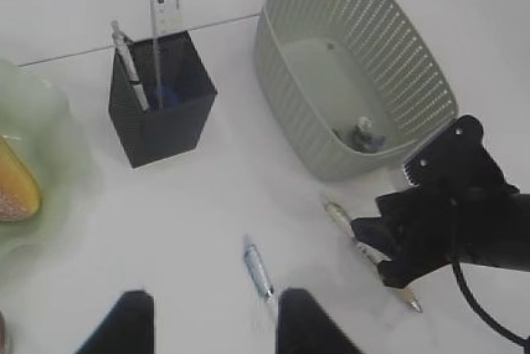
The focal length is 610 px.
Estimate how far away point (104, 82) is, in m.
0.66
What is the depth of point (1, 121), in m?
0.60
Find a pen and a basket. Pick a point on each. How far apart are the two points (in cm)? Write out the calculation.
Pen: pixel (341, 217), depth: about 64.0 cm
Basket: pixel (341, 56), depth: about 74.3 cm
Difference across the image: about 19.0 cm
Depth difference = 74.3 - 64.0 = 10.3 cm
Distance = sqrt(difference across the image^2 + depth difference^2) = sqrt(19.0^2 + 10.3^2) = 21.6 cm
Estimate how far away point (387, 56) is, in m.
0.70
